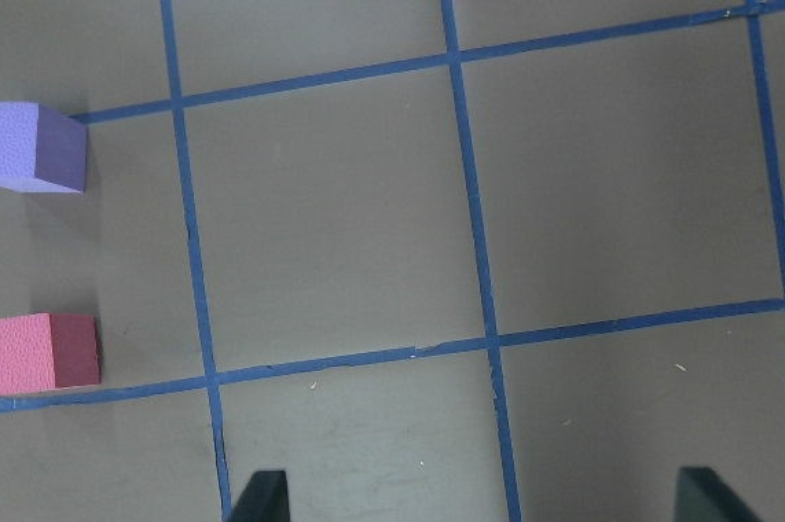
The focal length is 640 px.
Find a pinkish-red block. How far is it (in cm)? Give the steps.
Pixel: (39, 353)
Edges: (37, 313), (43, 391)
Apparent size = sqrt((43 - 37)^2 + (391 - 313)^2) = 78 px
Physical size: about 6.1 cm
Depth = focal length * physical size / apparent size = 640 * 6.1 / 78 = 50.1 cm
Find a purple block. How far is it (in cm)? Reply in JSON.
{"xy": [33, 146], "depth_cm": 49.5}
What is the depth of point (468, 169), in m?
0.531
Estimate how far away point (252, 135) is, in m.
0.545
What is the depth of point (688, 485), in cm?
13.7
